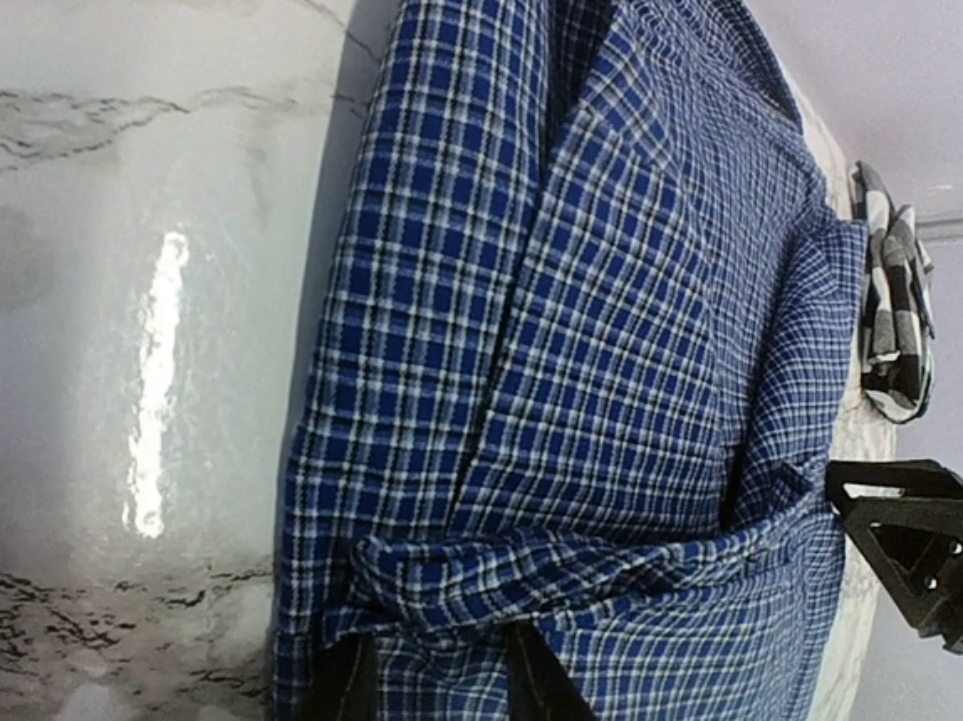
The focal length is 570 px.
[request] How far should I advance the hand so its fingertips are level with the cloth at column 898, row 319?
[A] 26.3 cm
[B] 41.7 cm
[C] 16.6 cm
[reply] A
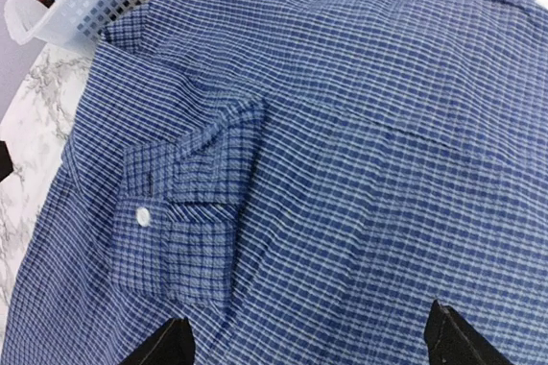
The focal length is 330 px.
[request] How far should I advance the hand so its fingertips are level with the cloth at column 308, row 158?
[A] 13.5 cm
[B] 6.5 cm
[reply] A
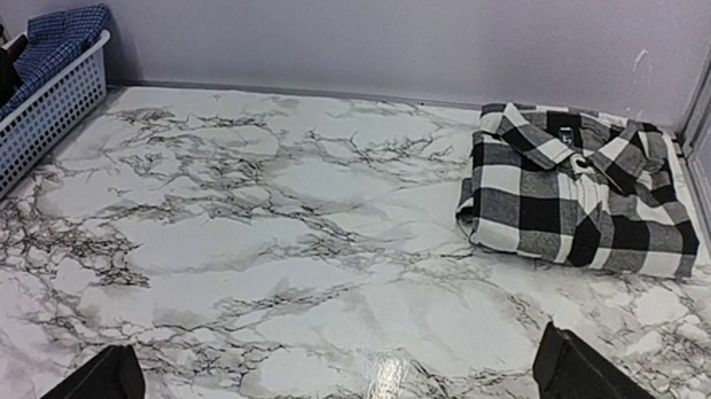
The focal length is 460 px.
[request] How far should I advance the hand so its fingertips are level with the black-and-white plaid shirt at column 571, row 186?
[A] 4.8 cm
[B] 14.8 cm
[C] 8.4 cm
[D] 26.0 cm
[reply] D
